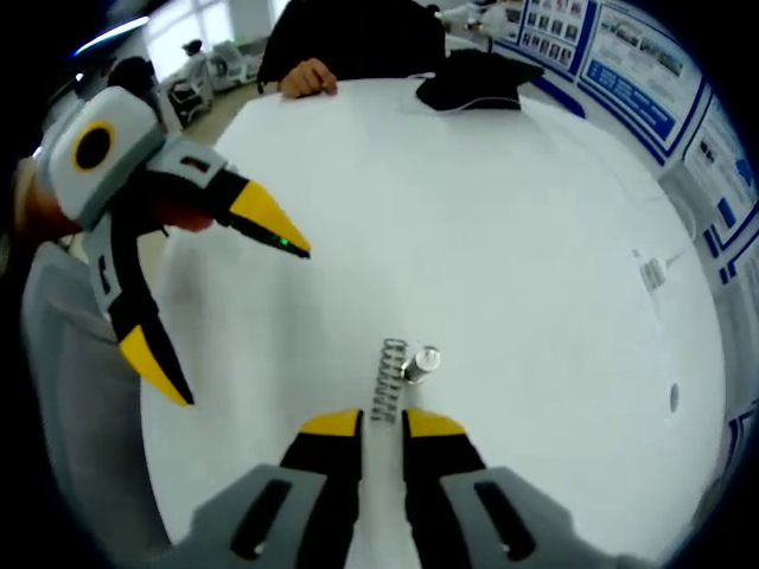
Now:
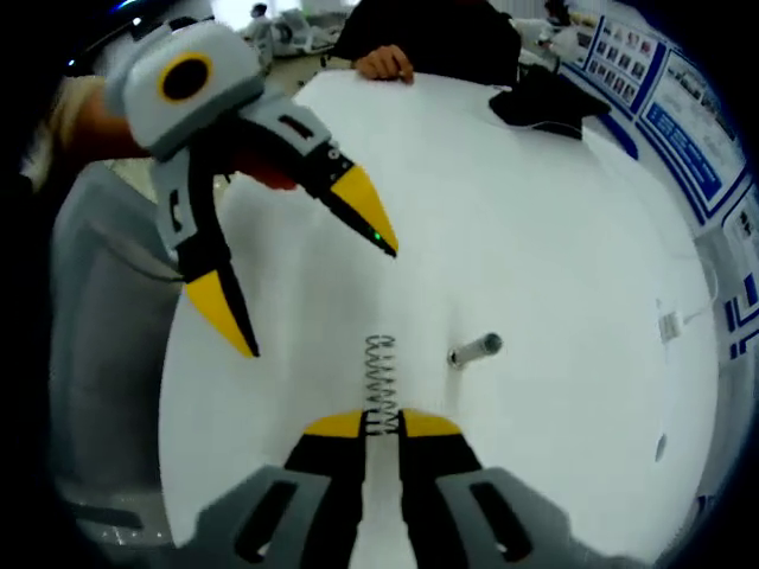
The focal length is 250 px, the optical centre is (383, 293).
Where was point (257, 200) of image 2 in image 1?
[192, 248]
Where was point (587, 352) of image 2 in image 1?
[565, 329]
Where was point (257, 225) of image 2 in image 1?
[195, 271]
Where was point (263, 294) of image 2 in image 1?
[208, 340]
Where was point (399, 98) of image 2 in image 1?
[324, 110]
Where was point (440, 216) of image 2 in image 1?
[370, 221]
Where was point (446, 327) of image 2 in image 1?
[393, 340]
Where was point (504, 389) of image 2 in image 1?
[474, 393]
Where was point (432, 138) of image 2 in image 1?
[356, 142]
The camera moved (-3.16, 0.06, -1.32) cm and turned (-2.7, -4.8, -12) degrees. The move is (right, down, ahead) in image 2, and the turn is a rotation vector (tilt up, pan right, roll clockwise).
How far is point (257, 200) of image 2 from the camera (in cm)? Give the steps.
In image 1: (192, 248)
Lens distortion: too large to triangulate
Depth by eye ≈ 21.9 cm
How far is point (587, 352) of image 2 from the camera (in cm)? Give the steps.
In image 1: (565, 329)
Lens distortion: too large to triangulate
Depth by eye ≈ 16.9 cm
